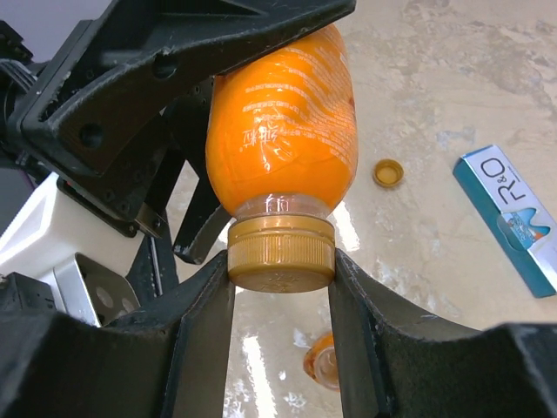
i need the depth for the spot at (199,196)
7.2 inches.
Checking: how far is the spot at (106,275) from the spot at (243,165)?
3.1 inches.
From where the camera stands, is the spot at (88,97) or the spot at (243,165) closer?
The spot at (88,97).
Which is farther away in this picture, the spot at (173,128) or the spot at (119,179)?
The spot at (173,128).
The spot at (100,226) — depth?
5.7 inches.
Estimate depth: the spot at (106,275).
5.7 inches.
